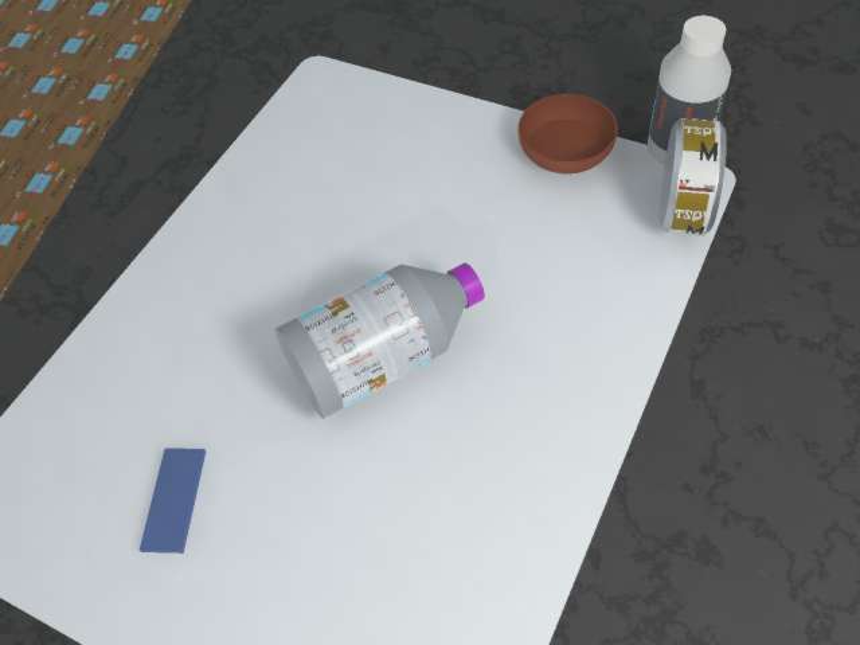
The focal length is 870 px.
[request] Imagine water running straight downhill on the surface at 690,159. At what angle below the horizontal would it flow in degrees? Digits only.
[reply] 28
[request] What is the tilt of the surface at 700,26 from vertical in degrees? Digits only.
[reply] 90
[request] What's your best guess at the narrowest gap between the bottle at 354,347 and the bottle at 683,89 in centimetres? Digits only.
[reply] 21
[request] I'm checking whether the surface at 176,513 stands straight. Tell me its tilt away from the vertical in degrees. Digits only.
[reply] 90
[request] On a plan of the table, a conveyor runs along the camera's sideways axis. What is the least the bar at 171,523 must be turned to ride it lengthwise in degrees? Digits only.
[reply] 87
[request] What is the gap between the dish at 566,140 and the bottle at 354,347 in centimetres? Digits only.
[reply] 13
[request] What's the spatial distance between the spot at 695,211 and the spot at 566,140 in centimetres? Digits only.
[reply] 16
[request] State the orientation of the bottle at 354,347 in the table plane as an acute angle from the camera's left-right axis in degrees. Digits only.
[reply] 31
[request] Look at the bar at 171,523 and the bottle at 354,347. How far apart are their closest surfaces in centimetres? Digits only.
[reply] 8
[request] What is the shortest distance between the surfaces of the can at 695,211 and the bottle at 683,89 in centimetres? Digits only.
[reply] 1
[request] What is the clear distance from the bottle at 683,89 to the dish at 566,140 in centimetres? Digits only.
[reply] 3
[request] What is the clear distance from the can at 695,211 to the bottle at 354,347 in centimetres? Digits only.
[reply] 15
